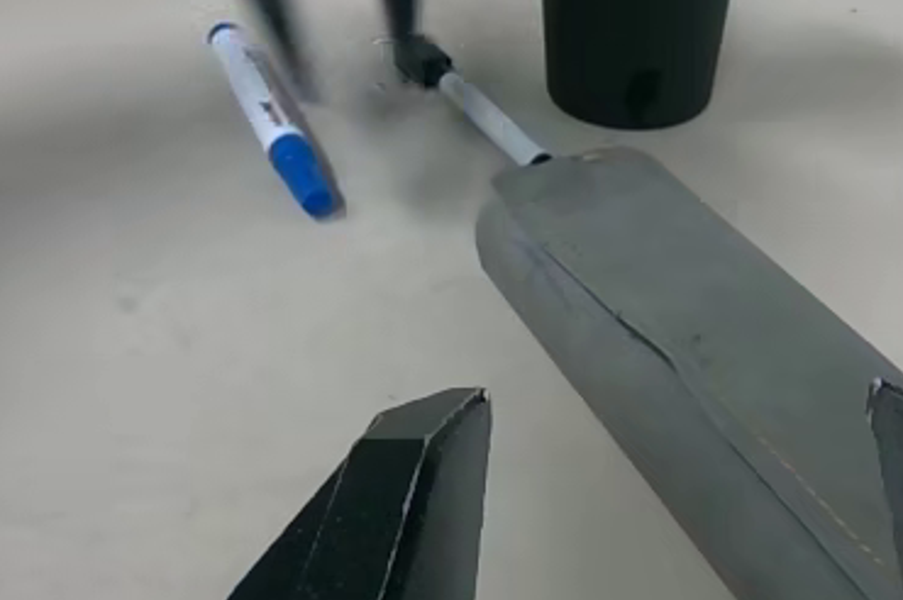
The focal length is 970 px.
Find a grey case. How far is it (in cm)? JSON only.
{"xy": [713, 367], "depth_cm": 18.6}
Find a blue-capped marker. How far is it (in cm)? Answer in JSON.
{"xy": [269, 110], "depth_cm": 30.4}
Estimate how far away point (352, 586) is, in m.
0.067
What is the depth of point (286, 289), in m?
0.250
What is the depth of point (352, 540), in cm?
7.0
